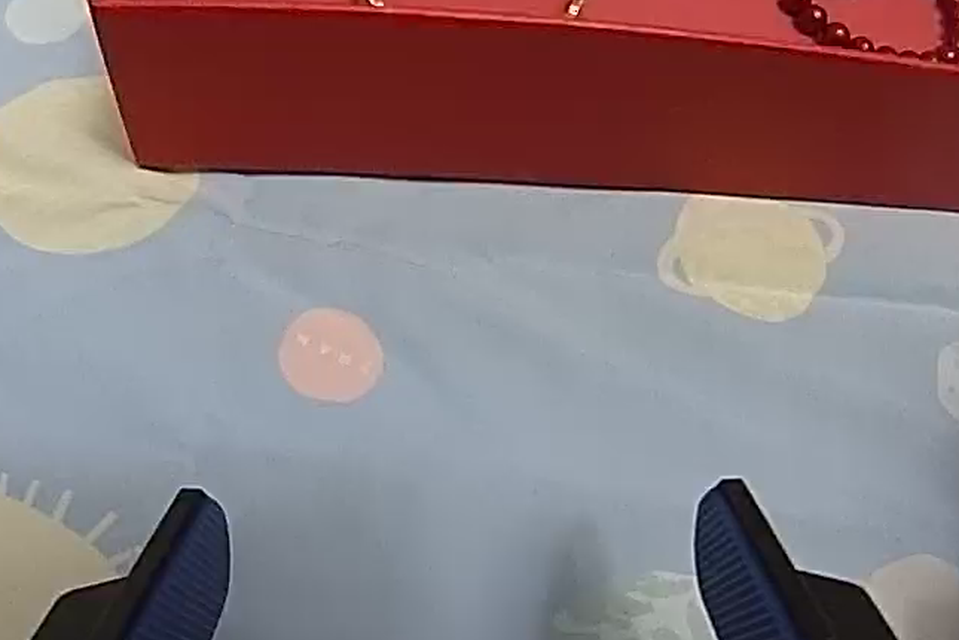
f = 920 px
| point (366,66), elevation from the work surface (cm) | 4 |
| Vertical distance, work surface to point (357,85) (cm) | 3 |
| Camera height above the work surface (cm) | 16 |
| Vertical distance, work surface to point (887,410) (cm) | 0 |
